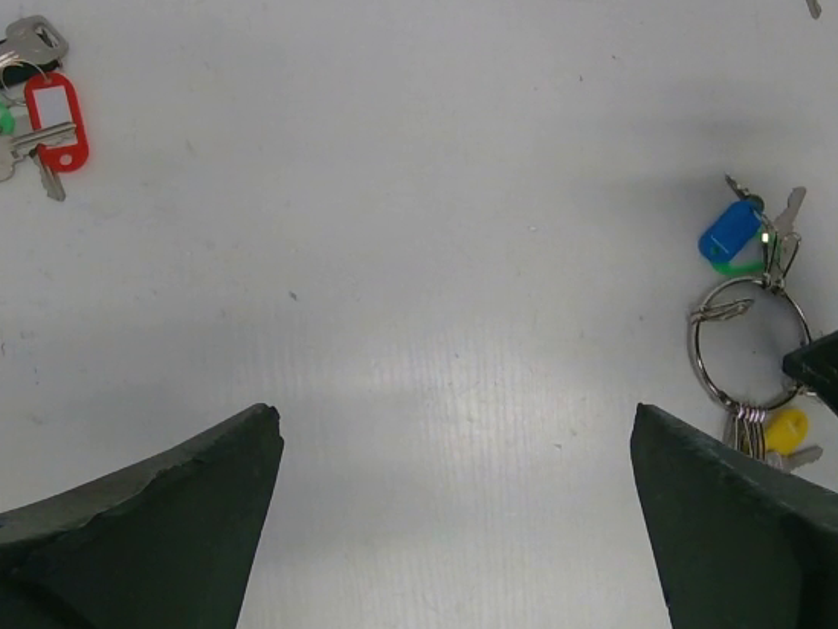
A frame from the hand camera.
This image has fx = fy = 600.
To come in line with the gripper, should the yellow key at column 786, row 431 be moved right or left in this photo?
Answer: Left.
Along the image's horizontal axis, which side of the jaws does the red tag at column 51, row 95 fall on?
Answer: Left.
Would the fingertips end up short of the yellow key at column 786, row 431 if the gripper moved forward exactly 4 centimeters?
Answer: Yes.
